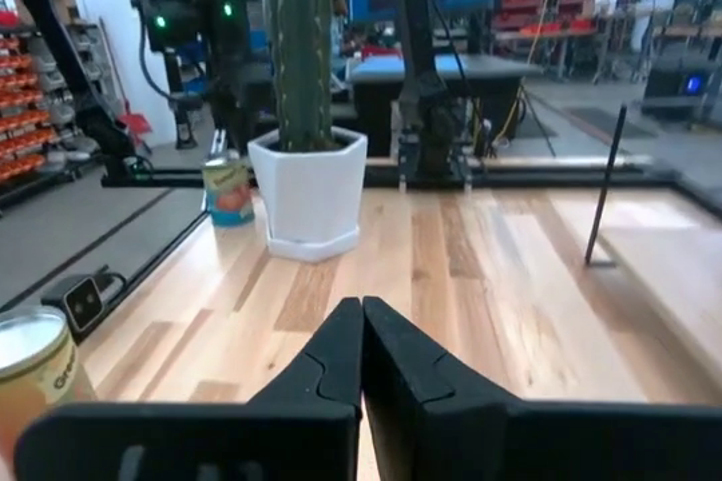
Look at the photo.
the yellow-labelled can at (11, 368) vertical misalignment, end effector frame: Down by 4.0 in.
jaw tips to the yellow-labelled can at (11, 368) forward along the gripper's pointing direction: 4.6 in.
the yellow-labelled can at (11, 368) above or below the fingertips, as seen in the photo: Below.
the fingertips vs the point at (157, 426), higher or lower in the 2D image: Higher.
